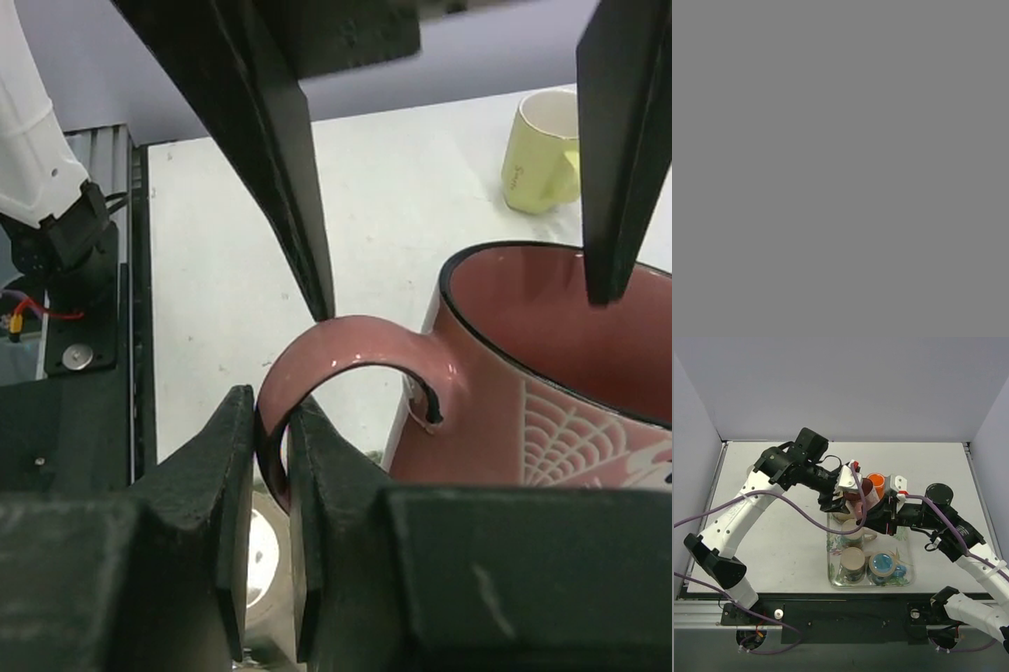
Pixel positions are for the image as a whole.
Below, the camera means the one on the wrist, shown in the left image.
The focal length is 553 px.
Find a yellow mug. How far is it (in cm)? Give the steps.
Position in the image: (545, 147)
Edges: (537, 90), (542, 213)
Size in pixels = √((542 − 537)² + (213 − 90)²) = 123 px
Physical size ≈ 12.5 cm
Depth = focal length × physical size / size in pixels = 553 × 12.5 / 123 = 56.2 cm
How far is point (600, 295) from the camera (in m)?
0.14
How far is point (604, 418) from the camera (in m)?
0.10
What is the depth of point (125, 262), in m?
0.61
